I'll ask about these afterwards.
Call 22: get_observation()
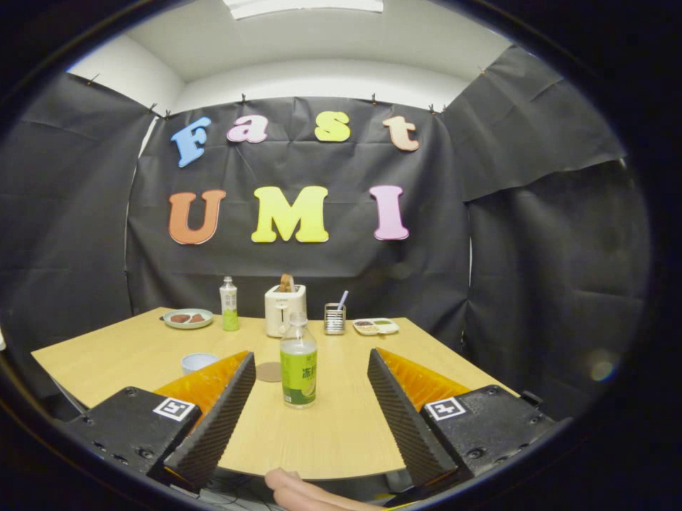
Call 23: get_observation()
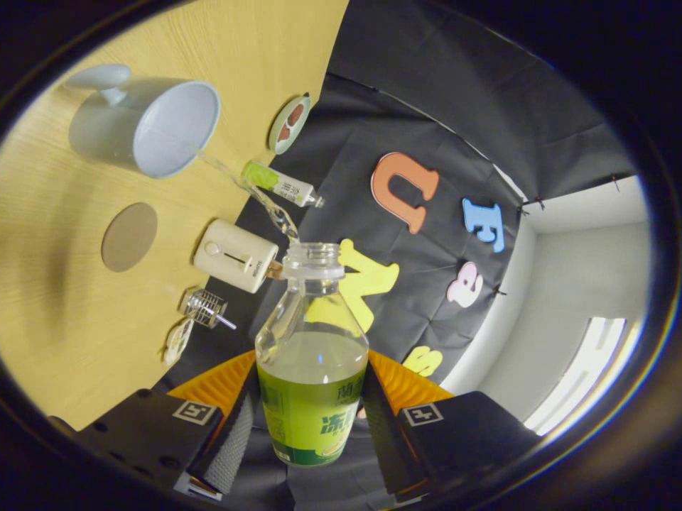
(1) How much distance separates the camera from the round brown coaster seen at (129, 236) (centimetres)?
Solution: 23.0
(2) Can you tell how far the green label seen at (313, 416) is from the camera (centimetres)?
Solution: 8.9
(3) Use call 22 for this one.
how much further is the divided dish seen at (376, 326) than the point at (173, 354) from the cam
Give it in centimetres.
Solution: 36.9
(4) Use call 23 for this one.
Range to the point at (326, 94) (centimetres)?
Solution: 65.8
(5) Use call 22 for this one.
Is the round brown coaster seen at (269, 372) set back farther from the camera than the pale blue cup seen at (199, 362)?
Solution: Yes
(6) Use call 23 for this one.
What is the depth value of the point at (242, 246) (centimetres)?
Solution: 43.4
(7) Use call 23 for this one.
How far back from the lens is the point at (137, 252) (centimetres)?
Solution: 26.6
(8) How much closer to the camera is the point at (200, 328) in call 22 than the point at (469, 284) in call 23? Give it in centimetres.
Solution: 33.9
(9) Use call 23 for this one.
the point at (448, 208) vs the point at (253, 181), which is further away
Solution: point at (448, 208)
